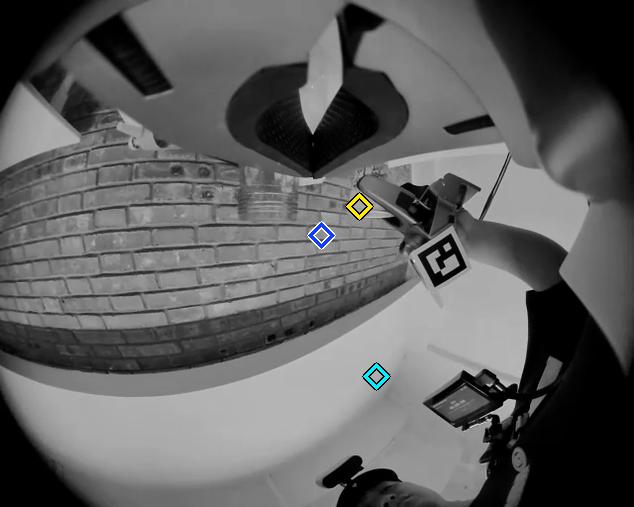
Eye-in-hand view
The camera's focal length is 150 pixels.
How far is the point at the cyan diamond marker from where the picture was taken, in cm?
92.2cm
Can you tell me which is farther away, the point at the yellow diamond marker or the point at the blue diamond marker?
the point at the blue diamond marker
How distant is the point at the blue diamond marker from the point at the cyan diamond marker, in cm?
120.7cm
